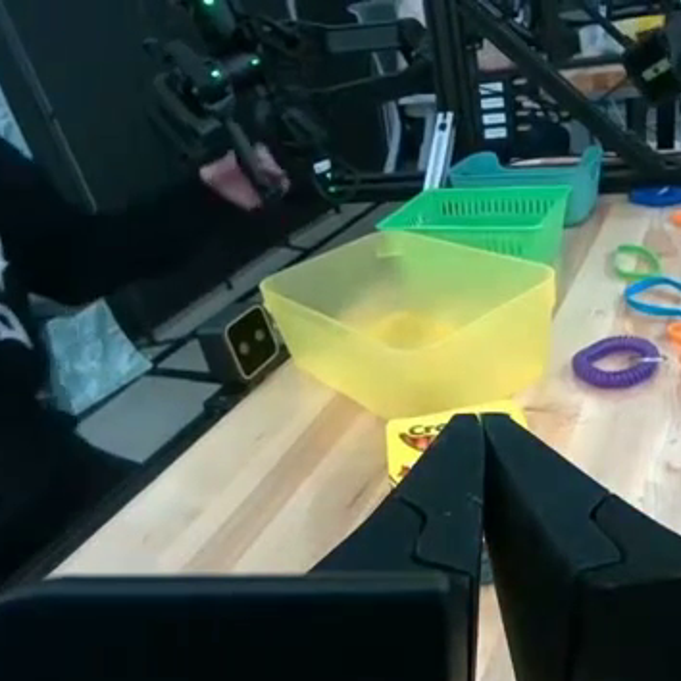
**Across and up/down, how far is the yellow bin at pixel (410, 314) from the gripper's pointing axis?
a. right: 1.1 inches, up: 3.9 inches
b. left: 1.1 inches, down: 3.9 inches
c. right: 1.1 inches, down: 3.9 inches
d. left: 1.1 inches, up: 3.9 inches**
b.

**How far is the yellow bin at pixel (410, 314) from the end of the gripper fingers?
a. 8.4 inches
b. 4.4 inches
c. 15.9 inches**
c.

